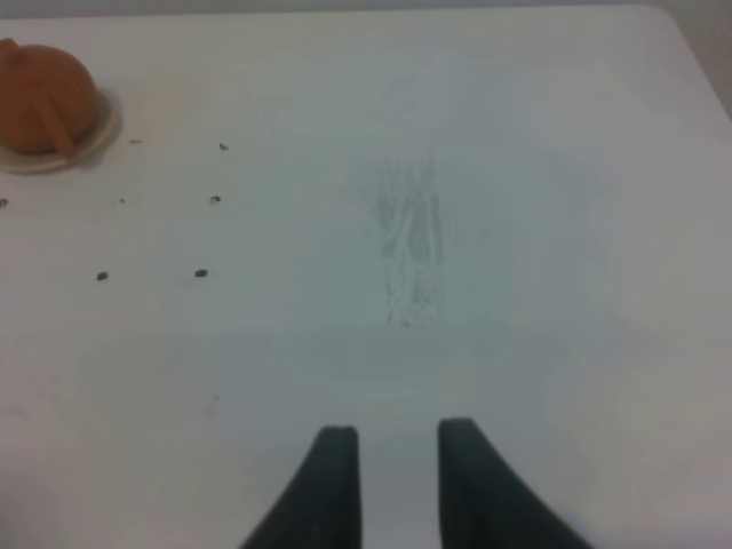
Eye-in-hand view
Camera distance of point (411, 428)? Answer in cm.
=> about 39.5 cm
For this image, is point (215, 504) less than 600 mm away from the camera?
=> yes
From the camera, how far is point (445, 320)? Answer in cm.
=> about 44.2 cm
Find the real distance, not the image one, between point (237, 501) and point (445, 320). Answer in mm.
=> about 166 mm
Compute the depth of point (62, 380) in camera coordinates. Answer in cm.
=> about 41.4 cm
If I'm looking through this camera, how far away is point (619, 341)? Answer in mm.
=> about 433 mm
